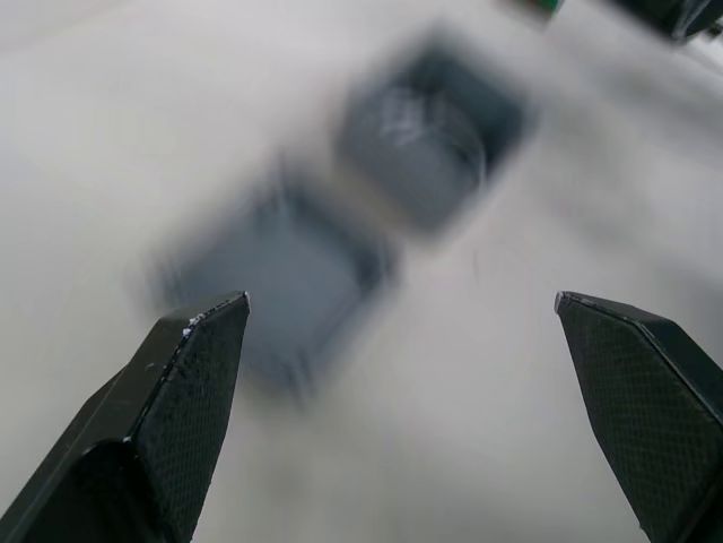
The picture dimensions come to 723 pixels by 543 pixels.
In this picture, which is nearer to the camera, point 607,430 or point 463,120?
point 607,430

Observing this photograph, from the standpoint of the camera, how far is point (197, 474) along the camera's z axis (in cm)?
7.0

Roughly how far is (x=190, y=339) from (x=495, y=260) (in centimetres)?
16.7

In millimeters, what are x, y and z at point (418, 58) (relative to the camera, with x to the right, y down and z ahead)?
(31, -120, 252)

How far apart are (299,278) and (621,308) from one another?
0.392 feet

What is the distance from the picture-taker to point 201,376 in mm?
74

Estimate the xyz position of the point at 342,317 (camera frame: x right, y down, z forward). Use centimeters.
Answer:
(-0.8, 1.9, 17.4)

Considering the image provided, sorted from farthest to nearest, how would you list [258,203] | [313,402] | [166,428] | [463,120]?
[463,120] → [258,203] → [313,402] → [166,428]

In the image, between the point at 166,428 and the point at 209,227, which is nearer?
the point at 166,428

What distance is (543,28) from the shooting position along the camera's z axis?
31.3cm

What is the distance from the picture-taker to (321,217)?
0.19 meters

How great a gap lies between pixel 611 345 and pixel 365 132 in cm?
16.6

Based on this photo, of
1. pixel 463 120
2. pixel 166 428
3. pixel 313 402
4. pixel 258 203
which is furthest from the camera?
pixel 463 120

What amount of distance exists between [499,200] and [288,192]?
0.11m

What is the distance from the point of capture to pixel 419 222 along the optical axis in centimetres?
20.8

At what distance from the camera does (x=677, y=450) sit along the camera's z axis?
0.06m

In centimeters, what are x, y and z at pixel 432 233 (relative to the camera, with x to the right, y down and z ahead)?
(3.2, -1.7, 20.7)

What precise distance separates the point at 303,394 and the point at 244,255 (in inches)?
2.35

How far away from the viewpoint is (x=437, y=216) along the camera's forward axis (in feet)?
0.69

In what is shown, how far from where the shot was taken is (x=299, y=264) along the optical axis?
0.18 metres

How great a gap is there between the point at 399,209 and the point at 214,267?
0.287 feet

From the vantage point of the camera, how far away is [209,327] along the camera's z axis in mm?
78

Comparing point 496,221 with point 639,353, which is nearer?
point 639,353
